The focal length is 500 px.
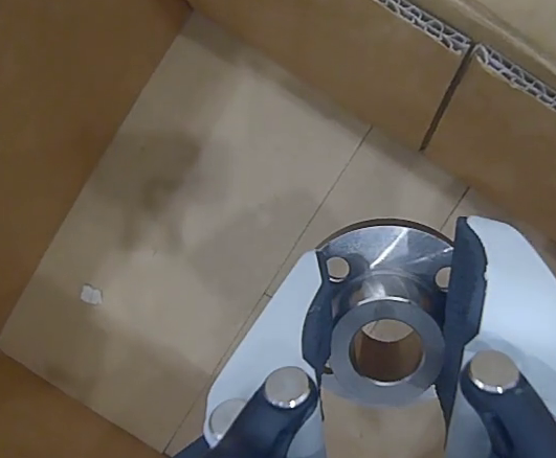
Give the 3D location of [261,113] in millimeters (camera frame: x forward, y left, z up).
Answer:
(289, 10, 63)

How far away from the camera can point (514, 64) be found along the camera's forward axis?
4.53 inches

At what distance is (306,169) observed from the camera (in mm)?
284

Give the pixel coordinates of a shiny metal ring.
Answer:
[382, 357]

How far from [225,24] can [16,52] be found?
10.6 centimetres

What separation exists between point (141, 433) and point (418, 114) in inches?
9.17

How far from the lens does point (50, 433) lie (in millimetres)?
274

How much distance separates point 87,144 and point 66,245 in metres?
0.060

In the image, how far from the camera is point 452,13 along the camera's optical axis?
0.115m

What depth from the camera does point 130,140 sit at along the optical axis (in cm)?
30.4

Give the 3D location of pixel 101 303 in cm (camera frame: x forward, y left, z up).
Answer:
(30.6, 9.8, -4.3)

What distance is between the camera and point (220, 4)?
0.240m

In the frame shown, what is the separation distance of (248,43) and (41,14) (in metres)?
0.107

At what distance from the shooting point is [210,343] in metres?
0.293

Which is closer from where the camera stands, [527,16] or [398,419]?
[527,16]

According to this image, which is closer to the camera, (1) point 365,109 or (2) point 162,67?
(1) point 365,109

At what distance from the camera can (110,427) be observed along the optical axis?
30.1 cm

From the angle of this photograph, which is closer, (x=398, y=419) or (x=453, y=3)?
(x=453, y=3)
